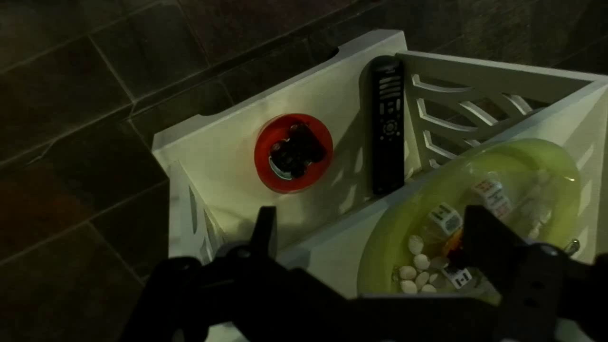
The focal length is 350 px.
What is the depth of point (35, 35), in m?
0.56
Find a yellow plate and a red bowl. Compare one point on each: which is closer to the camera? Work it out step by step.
Yellow plate: pixel (399, 233), depth ≈ 25.0 cm
Red bowl: pixel (311, 175), depth ≈ 51.9 cm
Comparison: 25.0 < 51.9
Closer to the camera: yellow plate
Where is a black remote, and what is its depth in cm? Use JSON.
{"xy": [389, 128], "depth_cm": 55.1}
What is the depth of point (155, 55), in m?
0.62
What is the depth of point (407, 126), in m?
0.58
